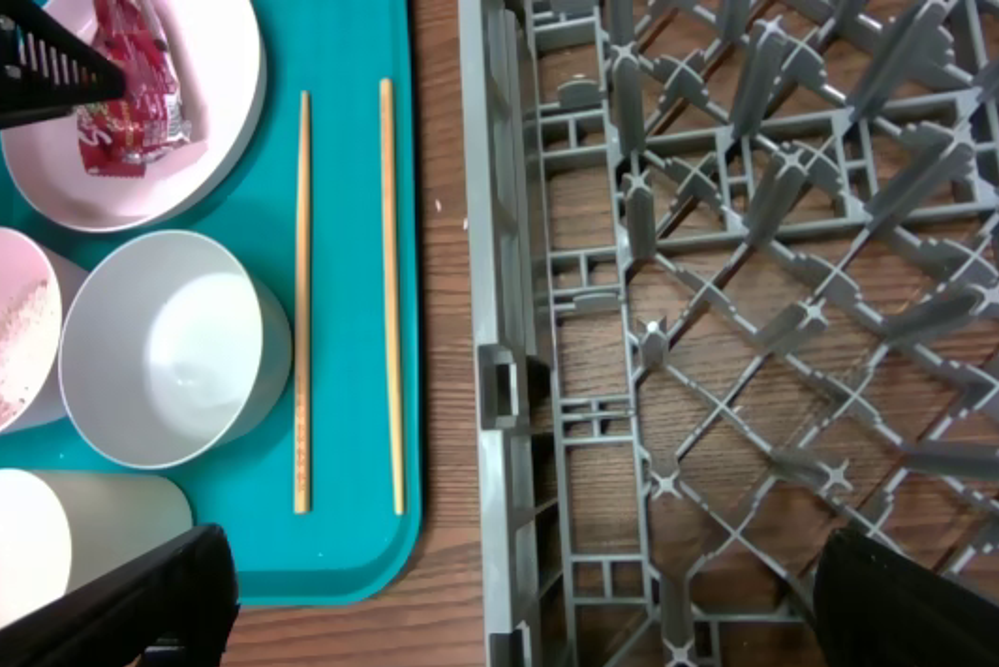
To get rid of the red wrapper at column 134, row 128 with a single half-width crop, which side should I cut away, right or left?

left

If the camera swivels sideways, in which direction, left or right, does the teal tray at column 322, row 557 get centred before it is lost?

left

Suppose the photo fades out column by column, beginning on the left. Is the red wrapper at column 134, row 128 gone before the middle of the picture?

yes

